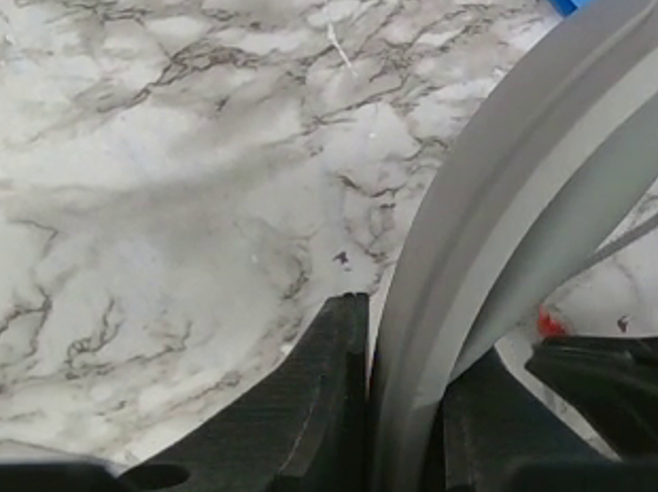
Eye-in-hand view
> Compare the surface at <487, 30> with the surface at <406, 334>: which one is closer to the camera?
The surface at <406, 334>
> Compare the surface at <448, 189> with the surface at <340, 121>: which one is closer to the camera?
The surface at <448, 189>
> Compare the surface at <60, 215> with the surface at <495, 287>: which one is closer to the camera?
The surface at <495, 287>
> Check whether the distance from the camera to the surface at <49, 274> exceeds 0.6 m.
Nope
